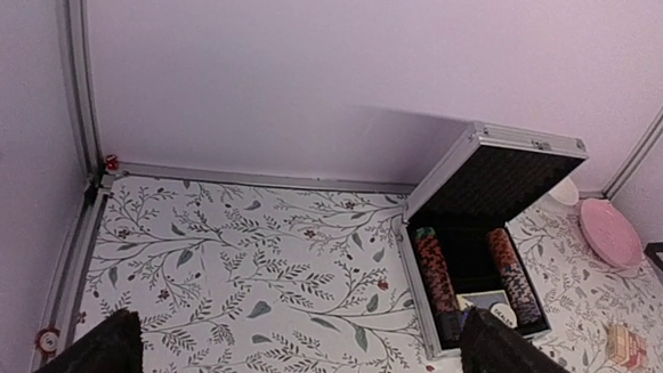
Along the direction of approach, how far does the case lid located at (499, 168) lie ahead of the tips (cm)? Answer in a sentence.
Projected onto the approach axis, the distance from the fingertips to the case lid located at (499, 168) comes to 32 centimeters.
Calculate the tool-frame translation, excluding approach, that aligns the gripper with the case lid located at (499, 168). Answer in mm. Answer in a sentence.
To center the case lid located at (499, 168) on the tool axis, the gripper moves 244 millimeters to the right and 134 millimeters down.
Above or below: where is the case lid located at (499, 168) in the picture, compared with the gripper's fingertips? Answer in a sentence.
In the picture, the case lid located at (499, 168) is above the gripper's fingertips.
